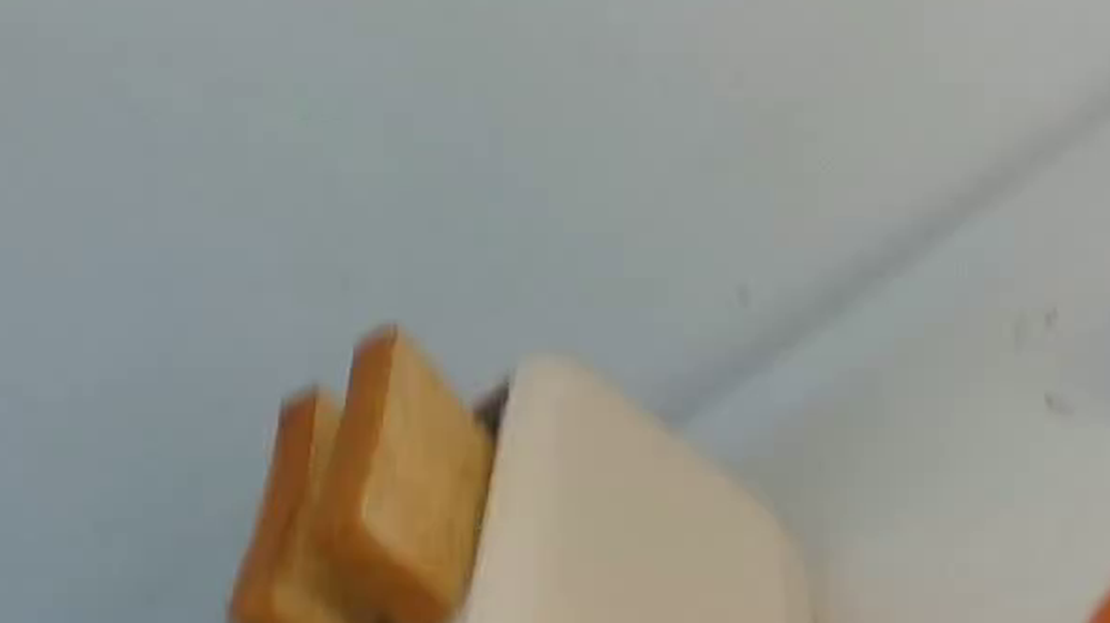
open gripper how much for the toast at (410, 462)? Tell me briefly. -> The toast at (410, 462) measures 5.4cm across.
